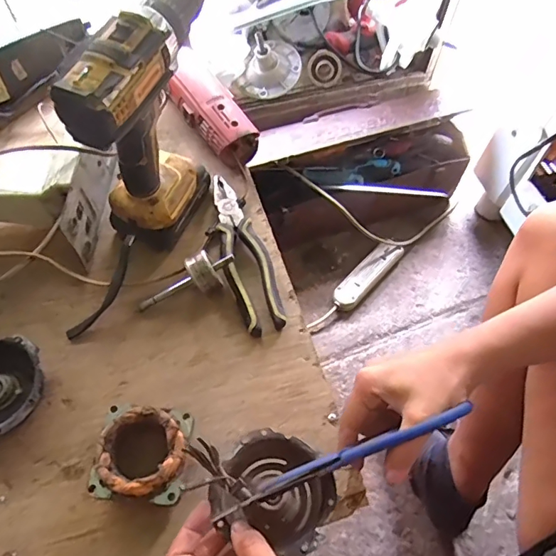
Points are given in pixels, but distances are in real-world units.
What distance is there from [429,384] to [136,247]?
1.038 ft

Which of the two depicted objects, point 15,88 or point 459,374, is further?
point 15,88

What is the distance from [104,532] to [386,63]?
0.786 m

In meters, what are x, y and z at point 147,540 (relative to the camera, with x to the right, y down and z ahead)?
(-0.106, 0.212, 0.375)

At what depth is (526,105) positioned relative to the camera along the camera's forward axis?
0.750 metres

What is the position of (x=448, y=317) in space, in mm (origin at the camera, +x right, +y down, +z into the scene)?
(313, 73, 851)

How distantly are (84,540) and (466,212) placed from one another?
0.871 metres

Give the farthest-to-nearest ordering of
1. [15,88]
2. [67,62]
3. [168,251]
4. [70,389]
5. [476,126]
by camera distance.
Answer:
[476,126], [15,88], [168,251], [70,389], [67,62]

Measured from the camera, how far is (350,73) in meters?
0.896

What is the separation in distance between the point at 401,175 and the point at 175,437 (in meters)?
0.659

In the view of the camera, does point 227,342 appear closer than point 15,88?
Yes

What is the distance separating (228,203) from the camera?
1.703 feet

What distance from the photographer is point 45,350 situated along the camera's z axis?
45.0 cm

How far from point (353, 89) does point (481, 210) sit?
0.358m

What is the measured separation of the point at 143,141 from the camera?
41.9 centimetres

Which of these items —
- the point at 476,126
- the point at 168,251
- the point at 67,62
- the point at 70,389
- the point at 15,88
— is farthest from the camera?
the point at 476,126

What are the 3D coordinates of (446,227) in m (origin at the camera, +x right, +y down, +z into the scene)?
(0.346, -0.103, 0.952)

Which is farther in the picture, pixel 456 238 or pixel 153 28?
pixel 456 238

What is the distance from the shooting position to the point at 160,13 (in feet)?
1.219

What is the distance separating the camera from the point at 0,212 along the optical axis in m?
0.477

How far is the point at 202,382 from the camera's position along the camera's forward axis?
44.3 centimetres

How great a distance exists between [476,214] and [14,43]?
0.849 metres

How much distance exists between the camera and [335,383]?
77.9cm
